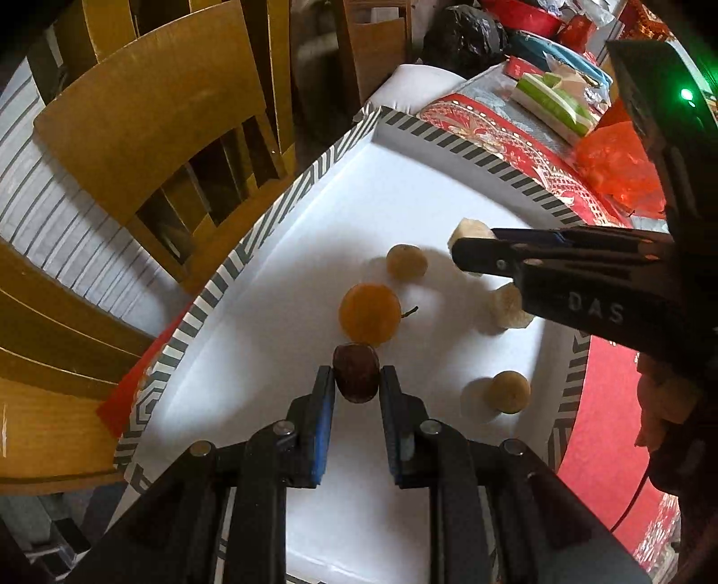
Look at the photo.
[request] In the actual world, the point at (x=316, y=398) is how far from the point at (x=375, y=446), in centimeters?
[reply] Somewhere around 7.0 cm.
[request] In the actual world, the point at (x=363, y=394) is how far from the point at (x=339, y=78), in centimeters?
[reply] Somewhere around 75.3 cm.
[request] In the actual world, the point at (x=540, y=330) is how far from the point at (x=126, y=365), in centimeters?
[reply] Somewhere around 79.5 cm.
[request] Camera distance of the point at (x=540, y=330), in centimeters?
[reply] Estimated at 17.7 cm.
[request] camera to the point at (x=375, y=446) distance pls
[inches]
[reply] I'd say 5.6 in.
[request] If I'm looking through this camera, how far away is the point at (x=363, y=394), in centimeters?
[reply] About 11.7 cm from the camera.
